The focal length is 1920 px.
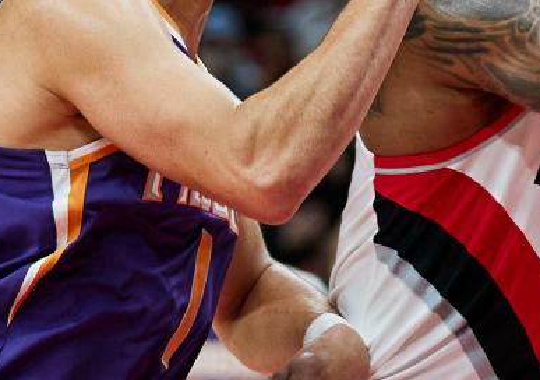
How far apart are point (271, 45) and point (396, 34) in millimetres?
9120

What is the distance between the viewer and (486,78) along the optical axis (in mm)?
3675

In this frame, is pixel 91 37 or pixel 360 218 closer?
pixel 91 37

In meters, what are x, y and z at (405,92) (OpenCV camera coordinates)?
(0.27, -0.19, 3.83)

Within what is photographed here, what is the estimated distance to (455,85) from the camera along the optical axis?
3.76 metres

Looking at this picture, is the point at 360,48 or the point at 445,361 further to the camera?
the point at 445,361

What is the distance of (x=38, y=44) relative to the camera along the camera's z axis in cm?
340

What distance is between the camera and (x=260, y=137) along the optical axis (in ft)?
10.4

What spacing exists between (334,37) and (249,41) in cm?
1024

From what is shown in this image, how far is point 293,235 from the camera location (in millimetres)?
10778

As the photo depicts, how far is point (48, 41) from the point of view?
3.38 metres

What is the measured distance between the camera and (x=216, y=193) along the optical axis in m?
3.22

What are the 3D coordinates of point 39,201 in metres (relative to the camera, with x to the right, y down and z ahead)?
(-0.40, 0.02, 3.40)

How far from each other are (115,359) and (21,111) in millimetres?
469

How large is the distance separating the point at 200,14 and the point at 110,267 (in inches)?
21.7

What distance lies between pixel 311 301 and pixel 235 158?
90cm

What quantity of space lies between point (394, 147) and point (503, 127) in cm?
22

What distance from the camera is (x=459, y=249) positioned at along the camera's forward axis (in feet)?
12.5

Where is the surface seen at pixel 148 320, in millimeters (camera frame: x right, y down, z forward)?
(-215, 232, 3448)

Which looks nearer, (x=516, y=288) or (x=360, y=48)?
(x=360, y=48)

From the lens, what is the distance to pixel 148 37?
3.32 meters
